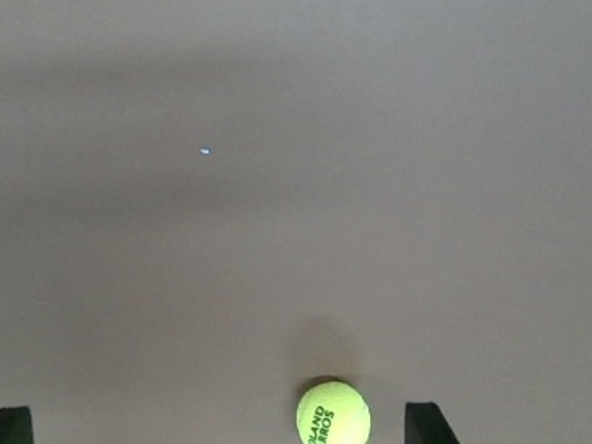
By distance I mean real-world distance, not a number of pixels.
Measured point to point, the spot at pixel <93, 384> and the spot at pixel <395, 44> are 0.422 m apart.
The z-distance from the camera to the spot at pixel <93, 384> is 0.610 m.
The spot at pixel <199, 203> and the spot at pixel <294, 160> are 0.092 m apart.
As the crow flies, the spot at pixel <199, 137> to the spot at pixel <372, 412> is 0.320 m.
